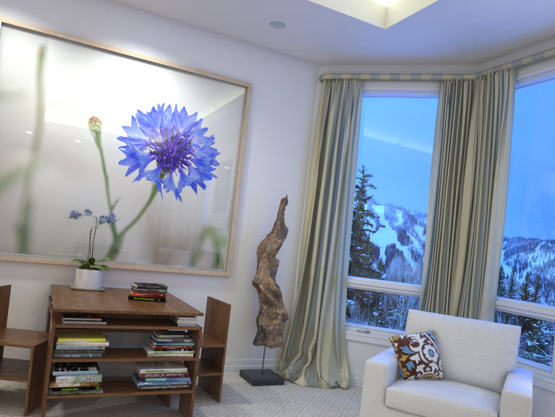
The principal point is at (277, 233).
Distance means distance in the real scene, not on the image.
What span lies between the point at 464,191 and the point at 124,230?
7.90 feet

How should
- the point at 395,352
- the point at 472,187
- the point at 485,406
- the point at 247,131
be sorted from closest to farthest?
1. the point at 485,406
2. the point at 395,352
3. the point at 472,187
4. the point at 247,131

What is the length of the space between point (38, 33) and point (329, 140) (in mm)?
2117

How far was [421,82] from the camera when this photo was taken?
12.0ft

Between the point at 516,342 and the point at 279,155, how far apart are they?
2114 mm

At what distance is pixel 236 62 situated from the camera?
360 cm

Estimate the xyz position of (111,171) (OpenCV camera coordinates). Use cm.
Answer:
(-111, -42, 322)

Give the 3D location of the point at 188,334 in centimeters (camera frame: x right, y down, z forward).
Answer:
(-49, 55, 264)

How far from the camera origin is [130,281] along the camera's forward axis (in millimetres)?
3308

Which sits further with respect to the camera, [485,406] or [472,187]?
[472,187]

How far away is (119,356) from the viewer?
8.03ft

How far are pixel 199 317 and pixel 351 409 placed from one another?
1246mm

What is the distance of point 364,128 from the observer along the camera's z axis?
3.86m

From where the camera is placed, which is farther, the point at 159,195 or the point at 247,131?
the point at 247,131

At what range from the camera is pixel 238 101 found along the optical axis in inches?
142

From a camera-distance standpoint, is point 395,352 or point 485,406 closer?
point 485,406

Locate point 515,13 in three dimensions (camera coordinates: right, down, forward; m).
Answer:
(1.39, -1.28, 2.80)

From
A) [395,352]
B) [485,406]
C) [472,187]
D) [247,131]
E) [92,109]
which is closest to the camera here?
[485,406]

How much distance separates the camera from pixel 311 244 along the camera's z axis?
151 inches

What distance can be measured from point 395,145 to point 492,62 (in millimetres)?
881

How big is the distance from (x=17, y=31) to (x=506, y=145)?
3215 millimetres

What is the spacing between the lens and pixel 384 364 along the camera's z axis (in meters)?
2.54

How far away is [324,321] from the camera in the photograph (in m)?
3.71
